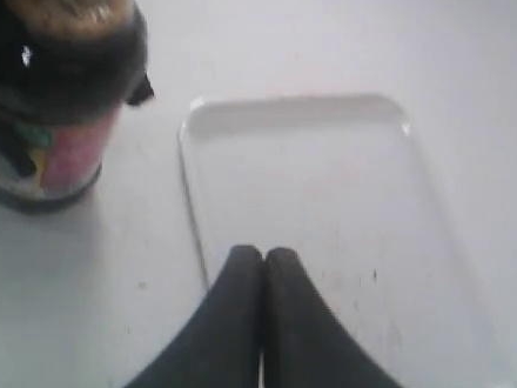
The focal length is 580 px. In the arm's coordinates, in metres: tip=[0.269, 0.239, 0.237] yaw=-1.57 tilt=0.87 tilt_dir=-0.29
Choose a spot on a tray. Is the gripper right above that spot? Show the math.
Tray: pixel (407, 188)
Going straight down, the gripper lands at: (113, 379)
Error right in the image: about 0.199 m
Error up in the image: about 0.139 m
Image right, in the arm's axes = (cos(yaw), sin(yaw)) = (cos(-1.57), sin(-1.57)) = (0.001, -1.000)
Image up, in the arm's axes = (-sin(yaw), cos(yaw)) = (1.000, 0.001)
Move = error right * image right + error up * image up = 0.199 * (0.001, -1.000) + 0.139 * (1.000, 0.001) = (0.139, -0.199) m
Goal = tip + move = (0.269, 0.239) + (0.139, -0.199) = (0.408, 0.040) m
Distance to move = sqrt(0.139^2 + (-0.199)^2) = 0.243 m
Lined up (within 0.02 m)? 0.243 >= 0.02, so no
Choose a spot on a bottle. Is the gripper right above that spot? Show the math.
Bottle: pixel (55, 82)
Going straight down, the gripper lands at: (113, 379)
Error right in the image: about -0.051 m
Error up in the image: about 0.085 m
Image right, in the arm's axes = (cos(yaw), sin(yaw)) = (cos(-1.57), sin(-1.57)) = (0.001, -1.000)
Image up, in the arm's axes = (-sin(yaw), cos(yaw)) = (1.000, 0.001)
Move = error right * image right + error up * image up = -0.051 * (0.001, -1.000) + 0.085 * (1.000, 0.001) = (0.085, 0.051) m
Goal = tip + move = (0.269, 0.239) + (0.085, 0.051) = (0.354, 0.290) m
Distance to move = sqrt(0.085^2 + 0.051^2) = 0.099 m
Lined up (within 0.02 m)? 0.099 >= 0.02, so no
